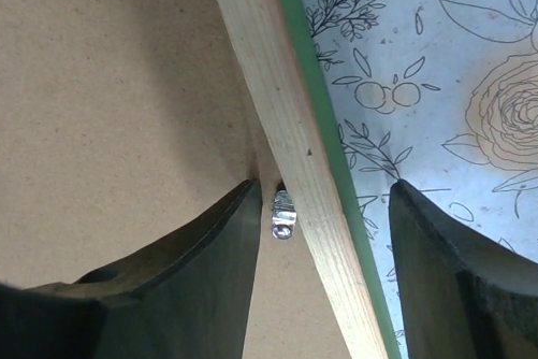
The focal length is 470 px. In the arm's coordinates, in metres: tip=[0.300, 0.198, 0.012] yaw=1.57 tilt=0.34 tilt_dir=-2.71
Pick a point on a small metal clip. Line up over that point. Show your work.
Small metal clip: pixel (282, 205)
Going straight down, the gripper lands at: (324, 190)
Offset right in the image ≈ -0.014 m
Offset up in the image ≈ -0.007 m
Image right, in the arm's axes = (cos(yaw), sin(yaw)) = (cos(1.57), sin(1.57)) = (0.001, 1.000)
Image up, in the arm's axes = (-sin(yaw), cos(yaw)) = (-1.000, 0.001)
Move = offset right * image right + offset up * image up = -0.014 * (0.001, 1.000) + (-0.007) * (-1.000, 0.001) = (0.007, -0.014) m
Goal = tip + move = (0.300, 0.198) + (0.007, -0.014) = (0.307, 0.184) m
Length of the move = sqrt(0.007^2 + (-0.014)^2) = 0.016 m
Already lined up (within 0.02 m)? 0.016 < 0.02, so yes
